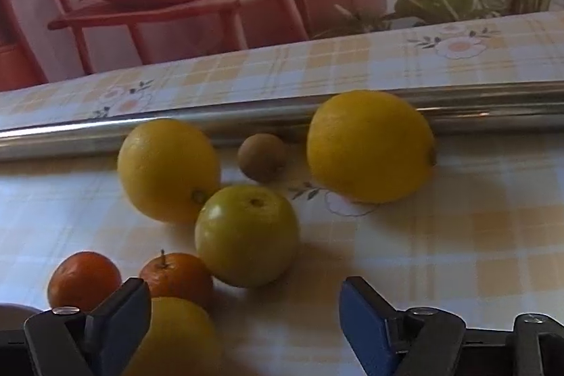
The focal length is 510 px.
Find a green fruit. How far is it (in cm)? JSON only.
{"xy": [247, 234], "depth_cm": 21.4}
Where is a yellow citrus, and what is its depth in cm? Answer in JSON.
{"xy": [173, 352], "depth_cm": 17.8}
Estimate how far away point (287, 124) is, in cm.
29.5
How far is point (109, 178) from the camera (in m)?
0.343
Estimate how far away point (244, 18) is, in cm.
74.1
